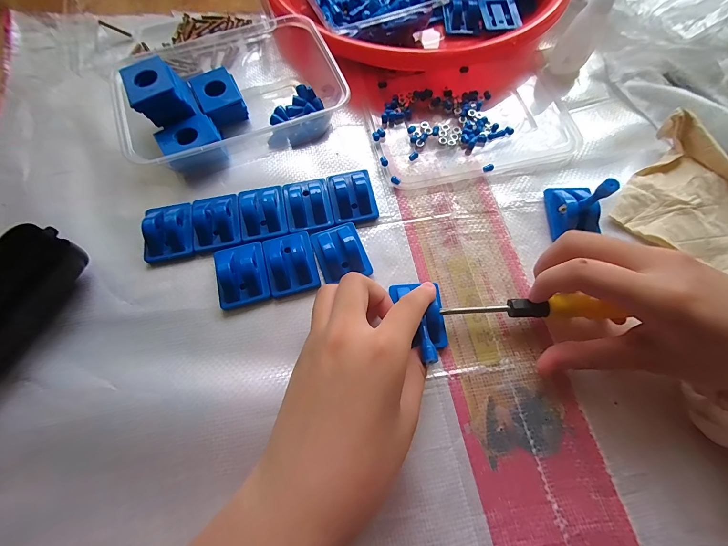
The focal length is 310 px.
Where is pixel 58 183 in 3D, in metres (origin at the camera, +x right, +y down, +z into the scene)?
(-0.242, -0.071, 0.246)

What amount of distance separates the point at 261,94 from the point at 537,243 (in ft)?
0.900

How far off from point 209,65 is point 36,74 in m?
0.169

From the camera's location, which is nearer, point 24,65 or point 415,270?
point 415,270

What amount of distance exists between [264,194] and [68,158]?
6.93 inches

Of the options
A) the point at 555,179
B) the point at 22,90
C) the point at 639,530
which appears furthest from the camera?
the point at 22,90

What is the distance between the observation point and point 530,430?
18.2cm

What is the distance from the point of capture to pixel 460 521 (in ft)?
0.550

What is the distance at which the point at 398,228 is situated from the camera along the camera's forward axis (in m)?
0.236

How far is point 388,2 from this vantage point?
11.37 inches

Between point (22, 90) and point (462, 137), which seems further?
point (22, 90)

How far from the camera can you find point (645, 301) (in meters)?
0.145

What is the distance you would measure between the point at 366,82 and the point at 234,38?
145 millimetres

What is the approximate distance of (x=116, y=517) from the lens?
0.173m

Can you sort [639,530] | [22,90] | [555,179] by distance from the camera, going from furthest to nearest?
1. [22,90]
2. [555,179]
3. [639,530]

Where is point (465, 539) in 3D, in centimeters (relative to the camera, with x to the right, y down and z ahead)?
(5.4, 14.2, 16.5)

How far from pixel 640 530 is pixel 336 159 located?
303 mm

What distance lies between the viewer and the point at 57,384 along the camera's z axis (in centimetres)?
19.4

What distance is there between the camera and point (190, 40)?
30.8 centimetres

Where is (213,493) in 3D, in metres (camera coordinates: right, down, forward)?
(-0.085, 0.124, 0.175)

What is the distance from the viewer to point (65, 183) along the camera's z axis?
0.807 ft

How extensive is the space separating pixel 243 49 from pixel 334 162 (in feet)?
0.542

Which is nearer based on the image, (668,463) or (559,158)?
(668,463)
